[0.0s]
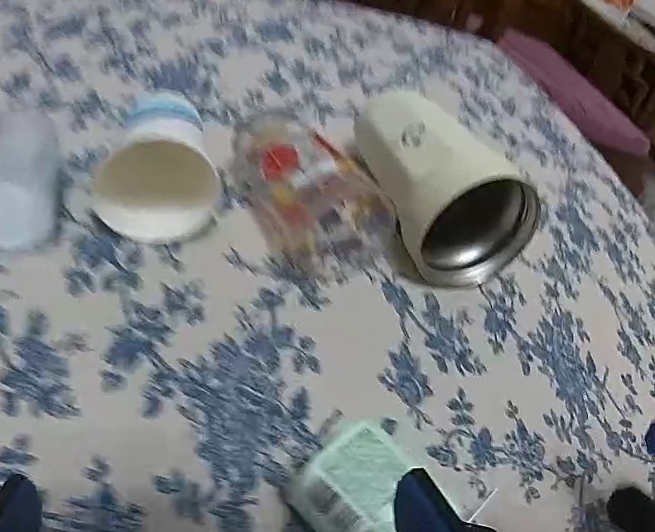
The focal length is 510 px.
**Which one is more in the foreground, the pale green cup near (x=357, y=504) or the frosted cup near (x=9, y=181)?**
pale green cup

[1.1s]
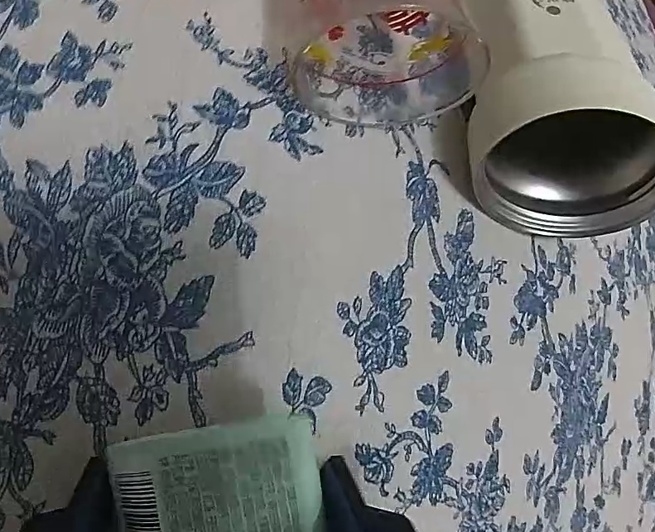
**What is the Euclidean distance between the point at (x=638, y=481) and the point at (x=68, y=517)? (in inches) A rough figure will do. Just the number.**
13

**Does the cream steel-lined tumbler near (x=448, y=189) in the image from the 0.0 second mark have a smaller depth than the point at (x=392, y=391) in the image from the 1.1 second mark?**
no

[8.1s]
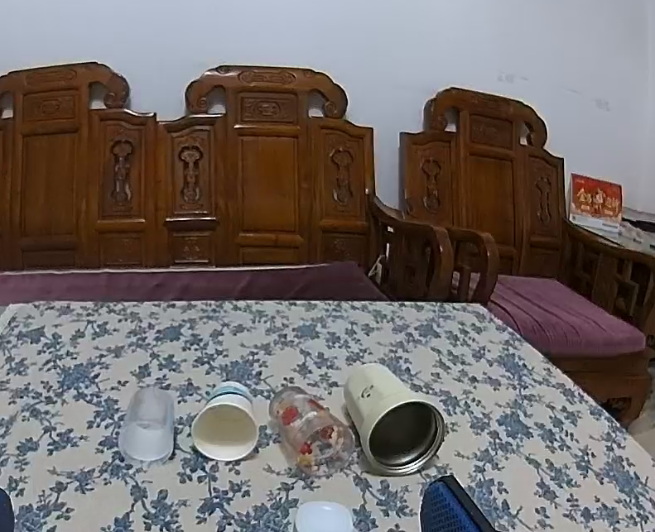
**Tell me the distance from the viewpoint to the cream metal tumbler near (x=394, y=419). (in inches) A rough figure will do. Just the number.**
22

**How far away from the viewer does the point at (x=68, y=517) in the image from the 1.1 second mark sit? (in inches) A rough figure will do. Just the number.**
3

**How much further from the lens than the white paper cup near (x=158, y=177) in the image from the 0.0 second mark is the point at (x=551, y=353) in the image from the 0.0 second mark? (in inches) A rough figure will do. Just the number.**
3

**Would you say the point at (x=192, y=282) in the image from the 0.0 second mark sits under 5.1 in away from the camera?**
no

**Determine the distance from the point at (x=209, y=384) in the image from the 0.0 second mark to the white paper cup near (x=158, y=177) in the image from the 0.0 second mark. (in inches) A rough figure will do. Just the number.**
5

